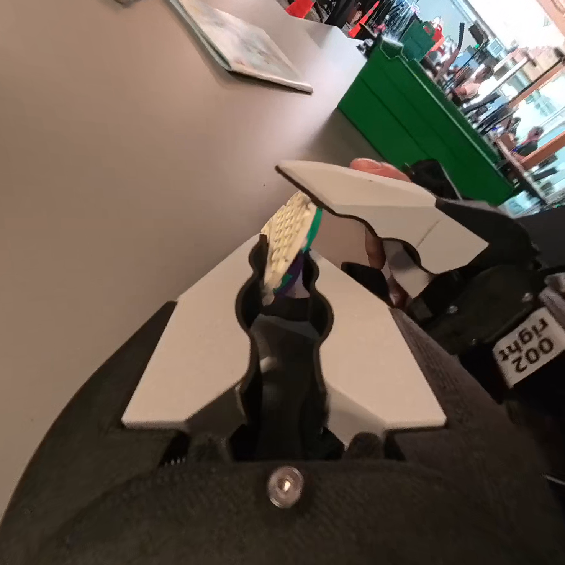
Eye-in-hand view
- From this vantage point, how far off is the spot at column 192, row 514, in centimetres?
= 4.8
- The spot at column 439, row 126 — depth, in centimetres?
= 42.3
- Depth-wise, the spot at column 284, row 285 or the spot at column 503, row 281: which comes first?
= spot at column 284, row 285
- what depth is the spot at column 191, row 61 at
Measure in centimetres.
= 28.2
